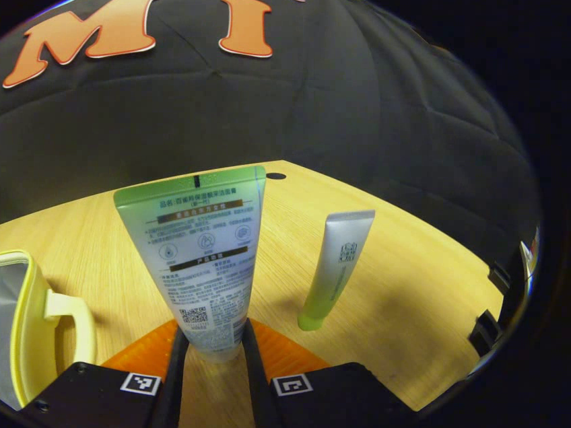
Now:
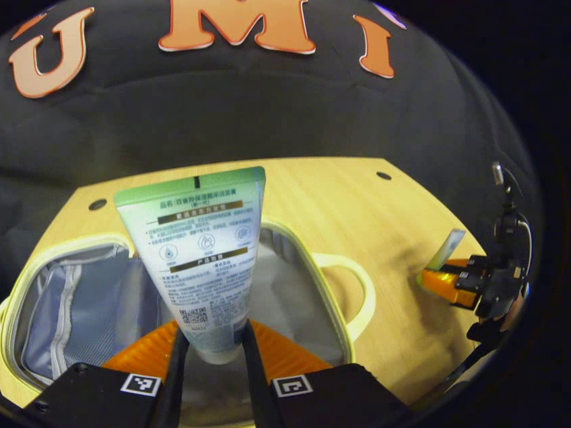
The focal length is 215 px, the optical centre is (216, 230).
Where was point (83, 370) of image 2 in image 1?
on the gripper
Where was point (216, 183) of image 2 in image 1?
moved
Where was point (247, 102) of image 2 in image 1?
[79, 123]
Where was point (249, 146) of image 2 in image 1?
[92, 172]
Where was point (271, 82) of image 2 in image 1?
[102, 93]
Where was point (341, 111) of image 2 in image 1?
[199, 108]
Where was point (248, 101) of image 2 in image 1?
[80, 122]
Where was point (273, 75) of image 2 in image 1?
[104, 85]
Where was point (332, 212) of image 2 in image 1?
hidden
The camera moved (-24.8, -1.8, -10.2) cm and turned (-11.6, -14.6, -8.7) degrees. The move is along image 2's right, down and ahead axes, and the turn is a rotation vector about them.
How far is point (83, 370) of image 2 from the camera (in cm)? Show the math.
Match in image 1: it moves with the camera, so can't triangulate
Depth: about 6.1 cm
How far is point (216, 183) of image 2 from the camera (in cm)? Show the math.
Match in image 1: it moved, so can't triangulate
Depth: about 6.8 cm
